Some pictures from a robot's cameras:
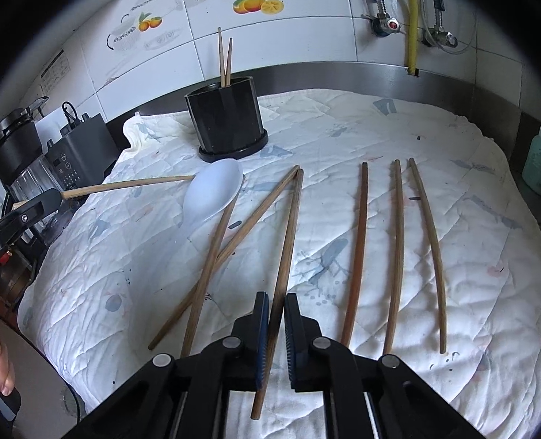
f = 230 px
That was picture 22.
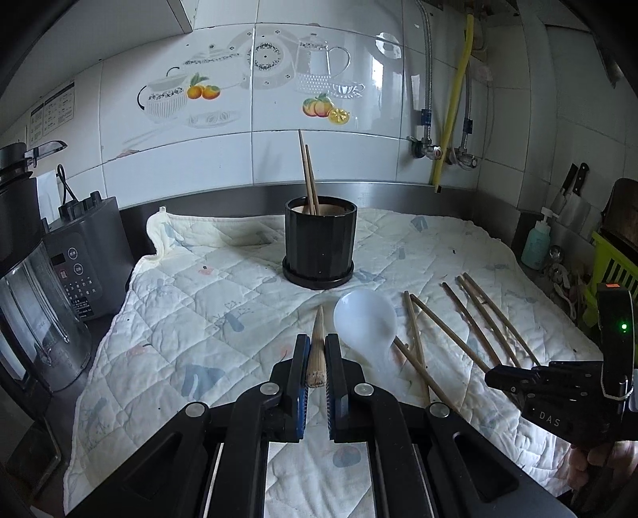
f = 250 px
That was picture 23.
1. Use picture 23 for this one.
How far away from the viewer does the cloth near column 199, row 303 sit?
31 cm from the camera.
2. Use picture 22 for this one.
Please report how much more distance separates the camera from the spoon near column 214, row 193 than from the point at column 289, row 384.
About 14 cm.
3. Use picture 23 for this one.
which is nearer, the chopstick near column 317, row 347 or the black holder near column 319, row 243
Should be the chopstick.
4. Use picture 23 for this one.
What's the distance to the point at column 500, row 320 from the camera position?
About 29 cm from the camera.
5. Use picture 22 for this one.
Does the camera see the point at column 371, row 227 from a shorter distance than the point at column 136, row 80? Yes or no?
yes
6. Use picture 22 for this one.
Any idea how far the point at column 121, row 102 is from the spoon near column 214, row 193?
I'd say 50 cm.
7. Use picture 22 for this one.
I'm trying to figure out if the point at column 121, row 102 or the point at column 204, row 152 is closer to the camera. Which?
The point at column 204, row 152, by the look of it.
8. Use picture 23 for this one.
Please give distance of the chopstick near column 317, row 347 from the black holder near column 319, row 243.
Best guess: 22 cm.
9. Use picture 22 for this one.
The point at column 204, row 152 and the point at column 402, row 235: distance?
Roughly 30 cm in a straight line.
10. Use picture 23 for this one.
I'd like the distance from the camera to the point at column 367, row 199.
About 52 cm.
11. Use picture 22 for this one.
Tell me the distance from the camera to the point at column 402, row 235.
Its depth is about 16 cm.
